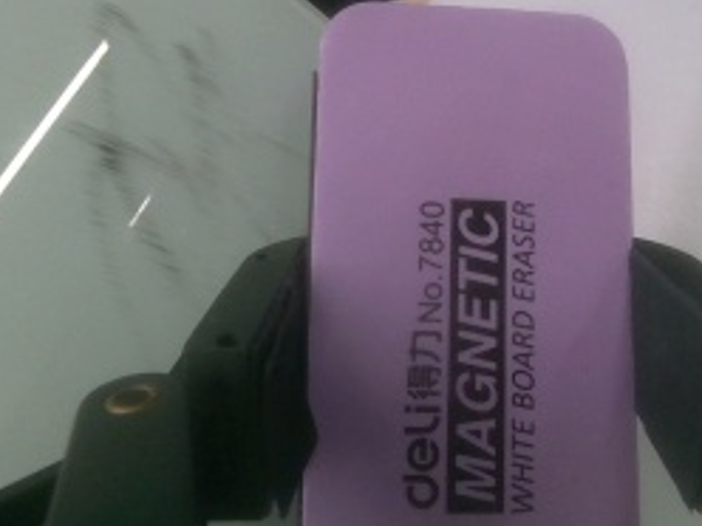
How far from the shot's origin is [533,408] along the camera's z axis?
0.08m

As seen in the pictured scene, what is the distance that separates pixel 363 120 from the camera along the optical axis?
0.08 metres

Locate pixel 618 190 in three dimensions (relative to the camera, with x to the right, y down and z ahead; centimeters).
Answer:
(3.8, -1.0, 8.3)

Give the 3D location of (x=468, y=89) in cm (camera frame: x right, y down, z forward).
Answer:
(1.6, -2.4, 8.4)

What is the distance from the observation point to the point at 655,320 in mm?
76

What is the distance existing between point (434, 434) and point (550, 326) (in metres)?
0.02

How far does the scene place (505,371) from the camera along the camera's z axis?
0.263 ft

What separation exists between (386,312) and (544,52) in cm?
4.3

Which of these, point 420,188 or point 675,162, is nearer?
point 420,188

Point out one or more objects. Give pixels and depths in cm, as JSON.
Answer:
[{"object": "purple eraser", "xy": [465, 301], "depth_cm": 8.1}]

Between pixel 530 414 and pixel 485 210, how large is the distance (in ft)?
0.09

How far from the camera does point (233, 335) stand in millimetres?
70

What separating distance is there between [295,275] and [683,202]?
0.24 metres

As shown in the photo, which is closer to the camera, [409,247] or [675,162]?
[409,247]

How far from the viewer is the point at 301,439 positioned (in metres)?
0.08

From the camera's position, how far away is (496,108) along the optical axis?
0.08 meters

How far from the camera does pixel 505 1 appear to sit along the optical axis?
41.9 centimetres
